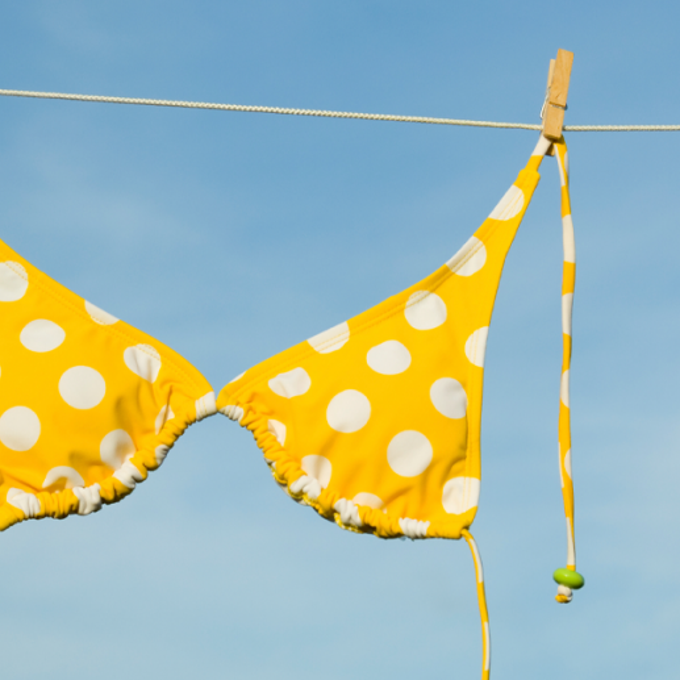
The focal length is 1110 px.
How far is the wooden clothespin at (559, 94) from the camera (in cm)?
332.2
